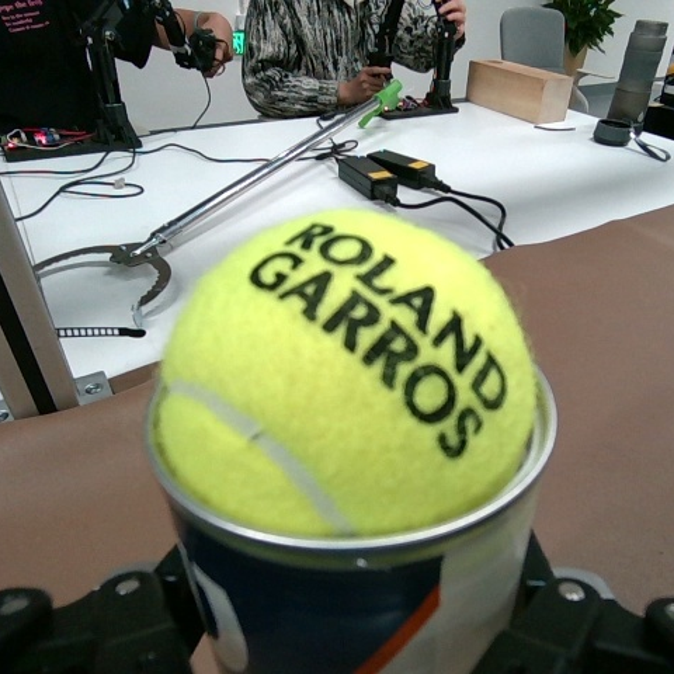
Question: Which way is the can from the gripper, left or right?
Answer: right

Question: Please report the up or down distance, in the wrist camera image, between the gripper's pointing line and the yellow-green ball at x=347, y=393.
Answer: up: 6.2 centimeters

